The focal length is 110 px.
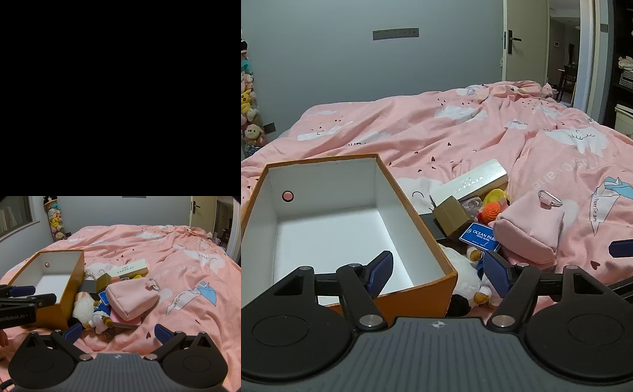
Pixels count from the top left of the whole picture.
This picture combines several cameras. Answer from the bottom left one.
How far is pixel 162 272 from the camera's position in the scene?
296mm

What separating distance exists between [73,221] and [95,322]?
7.417 feet

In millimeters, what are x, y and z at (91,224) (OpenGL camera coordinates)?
(-503, 1380, -1770)

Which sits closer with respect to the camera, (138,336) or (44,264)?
(138,336)

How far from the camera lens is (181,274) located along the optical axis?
256 mm

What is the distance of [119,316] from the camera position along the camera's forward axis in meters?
0.248

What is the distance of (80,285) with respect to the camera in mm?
367

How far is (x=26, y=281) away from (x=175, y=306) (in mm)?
470

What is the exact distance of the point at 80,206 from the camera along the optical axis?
1485 millimetres

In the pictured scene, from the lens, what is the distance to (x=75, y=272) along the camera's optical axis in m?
0.315

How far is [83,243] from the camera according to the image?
2.175 ft

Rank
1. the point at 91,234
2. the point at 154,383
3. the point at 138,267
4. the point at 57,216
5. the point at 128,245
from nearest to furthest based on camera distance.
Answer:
the point at 154,383
the point at 138,267
the point at 128,245
the point at 91,234
the point at 57,216

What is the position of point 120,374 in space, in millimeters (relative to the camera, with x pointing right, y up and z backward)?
(1, -35, -44)

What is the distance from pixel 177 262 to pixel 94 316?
30.1 cm

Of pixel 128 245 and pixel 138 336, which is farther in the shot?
pixel 128 245

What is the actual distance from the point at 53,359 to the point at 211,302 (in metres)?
0.232

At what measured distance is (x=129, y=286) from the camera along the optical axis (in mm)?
256

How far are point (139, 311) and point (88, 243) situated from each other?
64.0 cm

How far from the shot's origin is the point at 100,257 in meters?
0.529

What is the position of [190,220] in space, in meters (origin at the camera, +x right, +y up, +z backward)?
(1.274, 1.367, -1.327)

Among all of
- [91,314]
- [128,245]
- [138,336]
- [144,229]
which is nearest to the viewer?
[138,336]

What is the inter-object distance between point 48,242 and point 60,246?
60.66 inches

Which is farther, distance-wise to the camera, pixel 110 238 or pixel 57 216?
pixel 57 216
